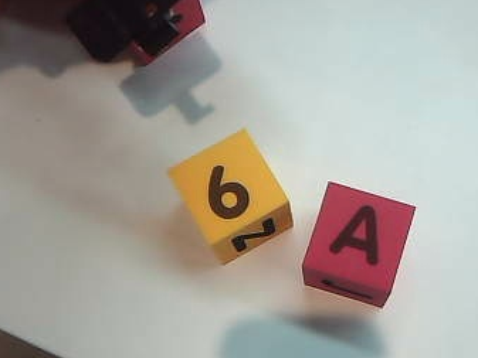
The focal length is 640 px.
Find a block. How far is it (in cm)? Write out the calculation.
Location: (353, 253)
Opposite edges: (313, 231), (400, 257)
Apparent size = sqrt((400 - 313)^2 + (257 - 231)^2) = 91 px
Real size: about 4.9 cm
Distance = focal length * real size / apparent size = 640 * 4.9 / 91 = 34.5 cm
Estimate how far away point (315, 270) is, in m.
0.35
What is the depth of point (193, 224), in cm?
40.0
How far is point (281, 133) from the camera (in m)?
0.41
